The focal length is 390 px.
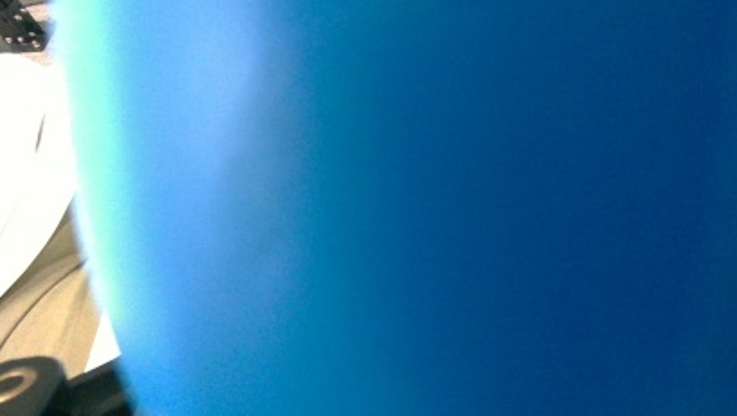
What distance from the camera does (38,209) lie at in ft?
0.999

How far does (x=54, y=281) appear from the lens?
11.62 inches

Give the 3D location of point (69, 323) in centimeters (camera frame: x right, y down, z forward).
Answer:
(-21.1, 8.1, 27.2)

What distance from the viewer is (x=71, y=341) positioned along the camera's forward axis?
26.4 cm

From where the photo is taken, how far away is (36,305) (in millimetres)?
275

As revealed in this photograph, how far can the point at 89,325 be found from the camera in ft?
0.903

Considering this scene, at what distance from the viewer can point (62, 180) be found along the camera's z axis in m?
0.324

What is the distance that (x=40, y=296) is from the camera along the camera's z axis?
0.282m

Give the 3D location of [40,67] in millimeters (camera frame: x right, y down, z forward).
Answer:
(-300, -129, 353)

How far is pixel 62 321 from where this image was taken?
0.271 m

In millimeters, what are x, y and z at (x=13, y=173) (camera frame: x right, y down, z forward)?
(-267, -26, 290)

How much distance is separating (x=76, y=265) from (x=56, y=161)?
0.090 metres

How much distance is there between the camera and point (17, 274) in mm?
280

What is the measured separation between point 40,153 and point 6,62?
91 mm
